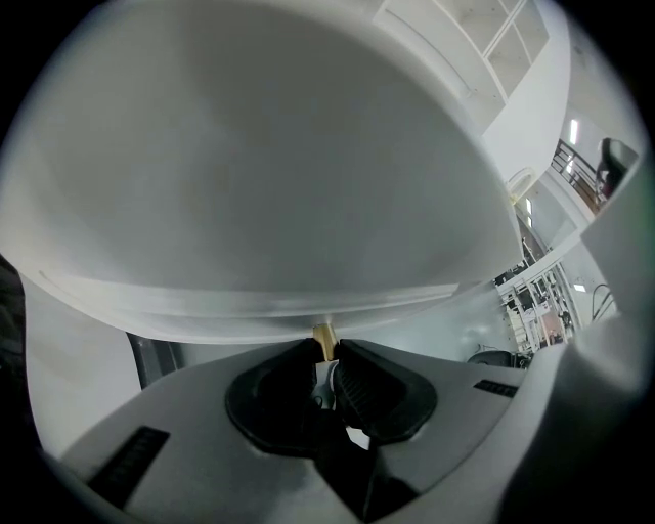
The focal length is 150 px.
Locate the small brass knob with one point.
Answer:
(323, 336)

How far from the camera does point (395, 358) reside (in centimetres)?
6.4
